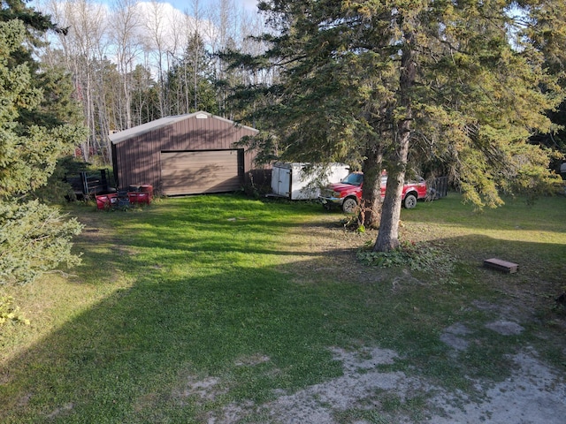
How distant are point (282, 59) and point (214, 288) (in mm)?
7984

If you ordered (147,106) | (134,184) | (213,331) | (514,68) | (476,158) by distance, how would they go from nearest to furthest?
1. (213,331)
2. (514,68)
3. (476,158)
4. (134,184)
5. (147,106)

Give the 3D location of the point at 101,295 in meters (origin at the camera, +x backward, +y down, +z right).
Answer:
(-6.81, 1.44, -3.14)

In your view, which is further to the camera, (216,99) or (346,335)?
(216,99)

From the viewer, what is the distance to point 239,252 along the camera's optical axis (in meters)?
9.38

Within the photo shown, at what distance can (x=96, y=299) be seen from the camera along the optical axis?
6625 millimetres

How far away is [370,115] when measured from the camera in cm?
813

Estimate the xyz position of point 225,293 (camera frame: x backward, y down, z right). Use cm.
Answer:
(-695, 144, -100)

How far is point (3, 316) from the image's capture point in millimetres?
5625

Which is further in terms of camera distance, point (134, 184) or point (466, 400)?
point (134, 184)

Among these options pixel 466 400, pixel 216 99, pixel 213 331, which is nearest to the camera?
pixel 466 400

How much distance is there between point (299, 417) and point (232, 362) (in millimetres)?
1252

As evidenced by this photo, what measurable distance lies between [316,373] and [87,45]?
107ft

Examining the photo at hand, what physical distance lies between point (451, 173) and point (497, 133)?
1169 mm

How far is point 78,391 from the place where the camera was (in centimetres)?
425

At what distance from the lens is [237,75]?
31094 millimetres

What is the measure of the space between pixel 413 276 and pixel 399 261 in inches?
25.5

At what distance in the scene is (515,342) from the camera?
17.9ft

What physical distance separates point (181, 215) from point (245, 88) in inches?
186

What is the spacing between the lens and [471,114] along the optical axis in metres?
7.31

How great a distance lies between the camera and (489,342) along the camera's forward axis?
17.9ft

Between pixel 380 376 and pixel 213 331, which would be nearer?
pixel 380 376

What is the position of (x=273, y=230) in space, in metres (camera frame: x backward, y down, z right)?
(-11.60, 0.56, -0.27)
